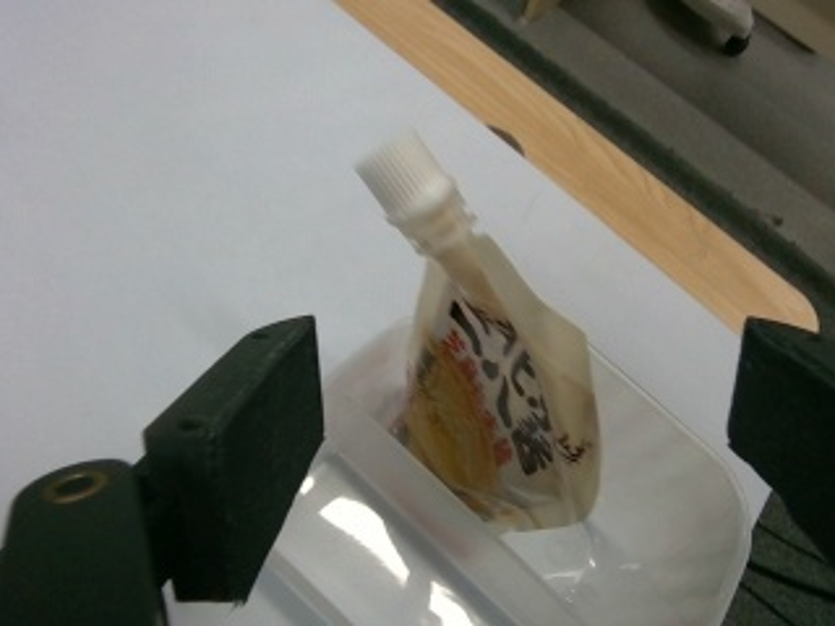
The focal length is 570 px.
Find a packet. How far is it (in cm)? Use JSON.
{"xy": [497, 423], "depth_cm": 17.0}
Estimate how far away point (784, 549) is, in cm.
99.6
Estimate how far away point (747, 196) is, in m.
1.368
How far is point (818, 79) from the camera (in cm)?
170.4
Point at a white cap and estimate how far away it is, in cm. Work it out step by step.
Pixel: (413, 189)
Edges: (386, 147), (449, 243)
Size in pixels = sqrt((449 - 386)^2 + (243 - 147)^2) = 115 px
Physical size: about 2.6 cm
Distance = focal length * physical size / size in pixels = 570 * 2.6 / 115 = 12.9 cm
